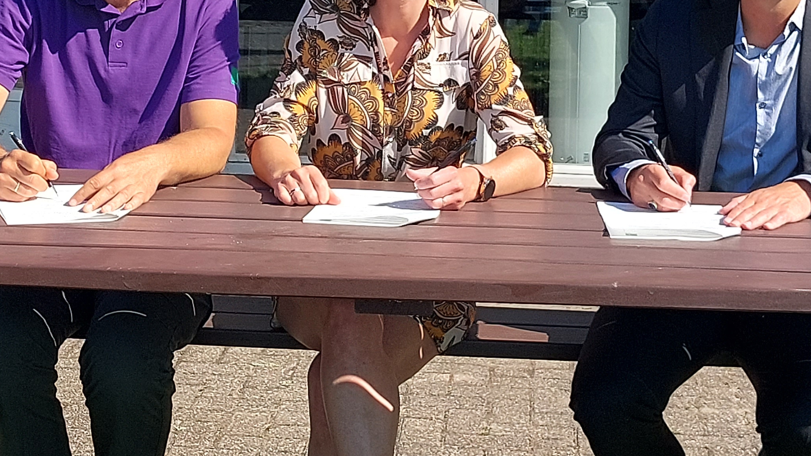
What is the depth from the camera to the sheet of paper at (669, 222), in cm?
300.8
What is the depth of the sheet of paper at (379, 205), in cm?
310.2
